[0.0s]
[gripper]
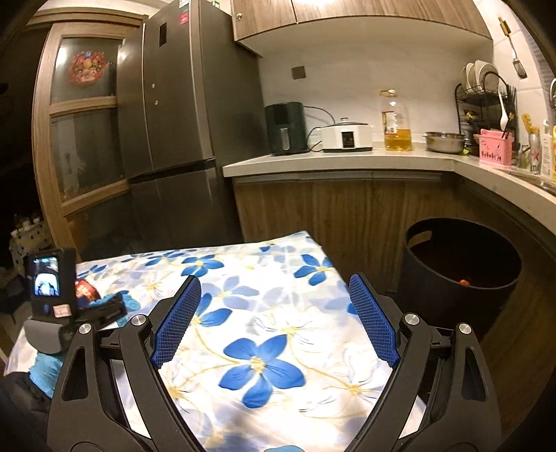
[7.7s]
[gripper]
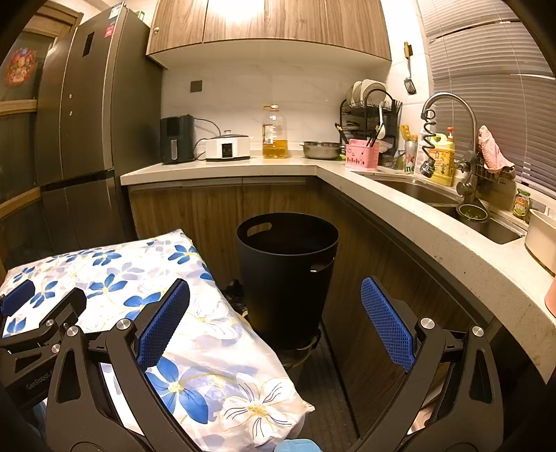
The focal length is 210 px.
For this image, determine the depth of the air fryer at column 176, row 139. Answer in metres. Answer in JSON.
{"result_m": 1.103}
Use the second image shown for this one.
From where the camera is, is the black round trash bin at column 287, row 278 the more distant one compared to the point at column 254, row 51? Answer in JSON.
{"result": false}
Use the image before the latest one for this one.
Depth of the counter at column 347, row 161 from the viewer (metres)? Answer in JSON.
{"result_m": 0.725}
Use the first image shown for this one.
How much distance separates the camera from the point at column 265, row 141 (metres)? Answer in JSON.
{"result_m": 1.314}
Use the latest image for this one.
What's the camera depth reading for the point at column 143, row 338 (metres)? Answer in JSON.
{"result_m": 0.060}
